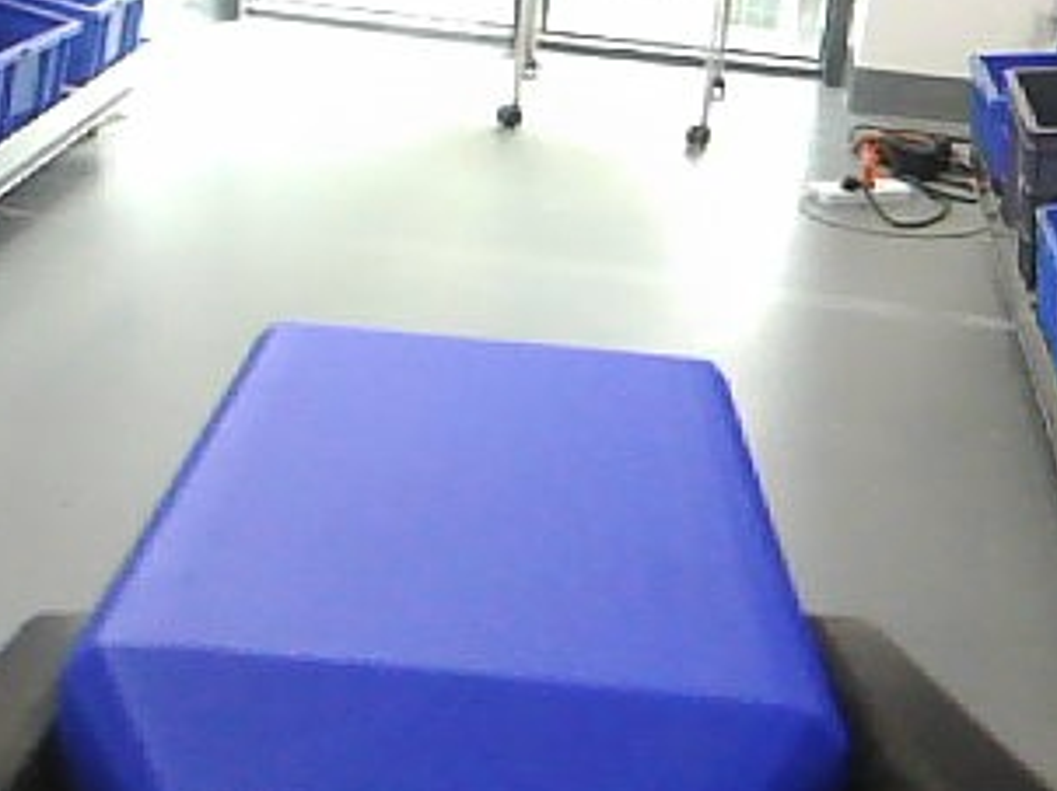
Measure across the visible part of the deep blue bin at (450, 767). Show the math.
True span ~ 4.6 cm
Endpoints: (64, 765), (841, 771)
Span in the image = sqrt((841 - 64)**2 + (771 - 765)**2) = 777 px
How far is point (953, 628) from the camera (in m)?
2.08
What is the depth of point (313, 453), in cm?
12.0
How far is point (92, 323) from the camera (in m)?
2.79
